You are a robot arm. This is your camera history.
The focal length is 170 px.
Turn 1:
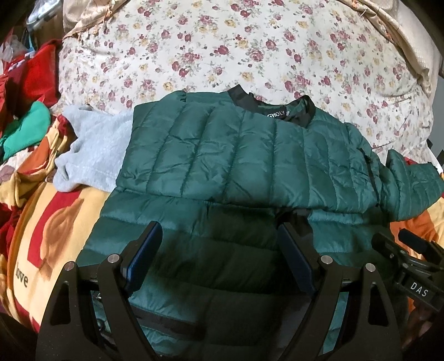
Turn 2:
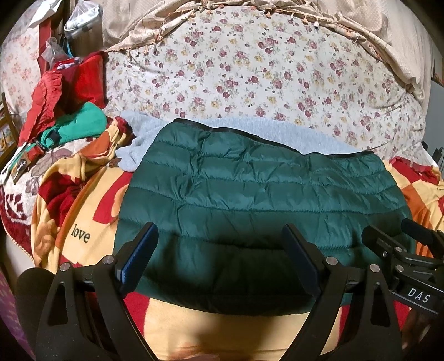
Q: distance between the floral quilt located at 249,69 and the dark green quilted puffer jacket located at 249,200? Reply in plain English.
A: 458 millimeters or so.
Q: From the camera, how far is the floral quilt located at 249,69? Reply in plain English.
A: Estimated at 440 millimeters.
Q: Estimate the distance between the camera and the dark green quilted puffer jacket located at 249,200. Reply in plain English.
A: 170 millimeters.
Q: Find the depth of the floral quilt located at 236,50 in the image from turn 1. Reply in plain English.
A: Depth: 291 millimeters.
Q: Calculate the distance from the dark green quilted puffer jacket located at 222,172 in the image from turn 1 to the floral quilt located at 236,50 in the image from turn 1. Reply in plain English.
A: It's about 292 millimeters.
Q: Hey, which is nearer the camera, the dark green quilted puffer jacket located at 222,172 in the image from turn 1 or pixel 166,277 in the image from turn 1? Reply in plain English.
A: It's pixel 166,277 in the image from turn 1.
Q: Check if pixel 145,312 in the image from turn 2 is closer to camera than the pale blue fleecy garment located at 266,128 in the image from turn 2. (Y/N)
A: Y
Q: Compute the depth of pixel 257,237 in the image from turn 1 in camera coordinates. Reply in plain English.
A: It's about 167 millimeters away.
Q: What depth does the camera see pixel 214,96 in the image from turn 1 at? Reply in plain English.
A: Estimated at 283 millimeters.
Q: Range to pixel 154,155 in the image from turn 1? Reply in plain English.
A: Around 205 millimeters.
